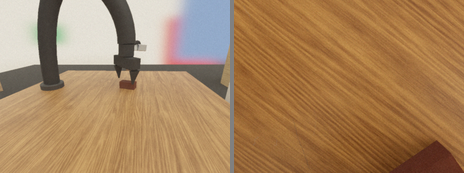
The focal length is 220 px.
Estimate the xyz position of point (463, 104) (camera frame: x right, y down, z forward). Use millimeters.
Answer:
(66, 10, 122)

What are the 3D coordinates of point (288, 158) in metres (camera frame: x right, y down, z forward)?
(-0.037, 0.044, 0.135)

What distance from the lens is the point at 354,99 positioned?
0.425 ft

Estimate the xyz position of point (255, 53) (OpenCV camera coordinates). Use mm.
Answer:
(-54, -19, 137)

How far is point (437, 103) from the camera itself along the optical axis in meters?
0.12

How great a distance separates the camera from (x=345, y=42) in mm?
130

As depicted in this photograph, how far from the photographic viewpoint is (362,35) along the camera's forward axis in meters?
0.13

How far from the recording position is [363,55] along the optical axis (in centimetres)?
12.9

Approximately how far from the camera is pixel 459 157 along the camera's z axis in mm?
122

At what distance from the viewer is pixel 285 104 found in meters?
0.14

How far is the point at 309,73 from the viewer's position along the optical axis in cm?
13.3

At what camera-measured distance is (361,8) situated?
5.08 inches
